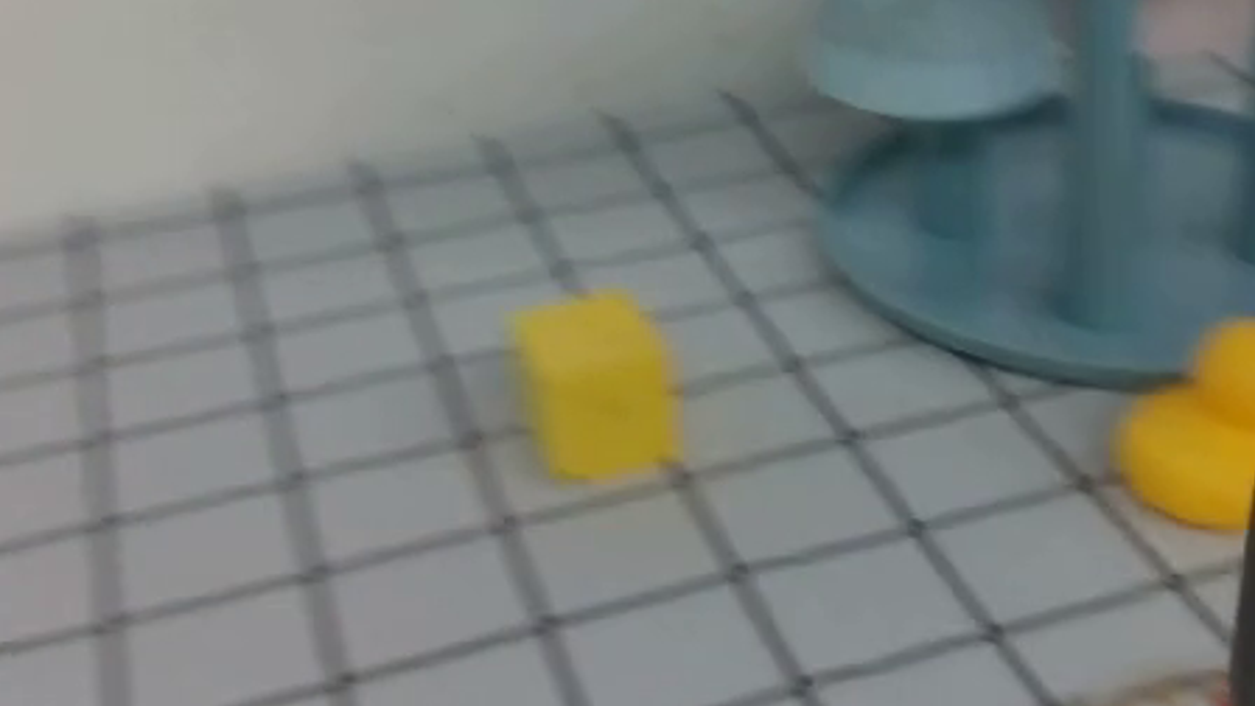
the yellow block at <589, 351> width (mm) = 37
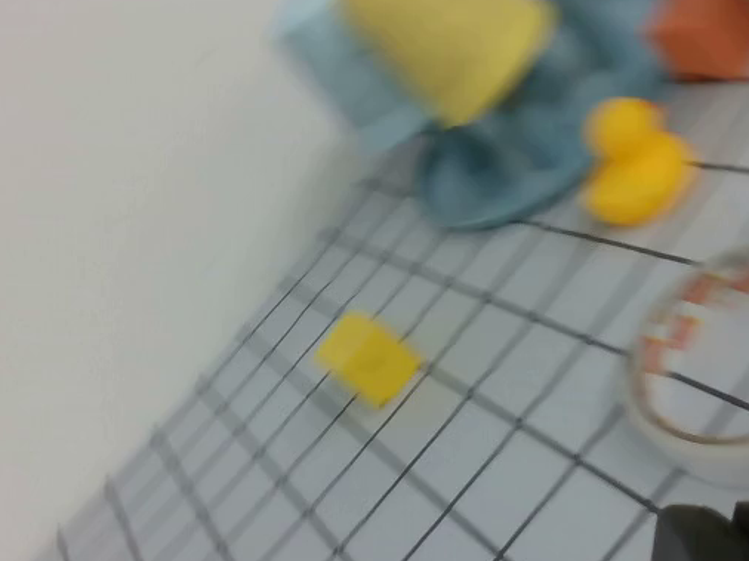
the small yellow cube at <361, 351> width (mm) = 49
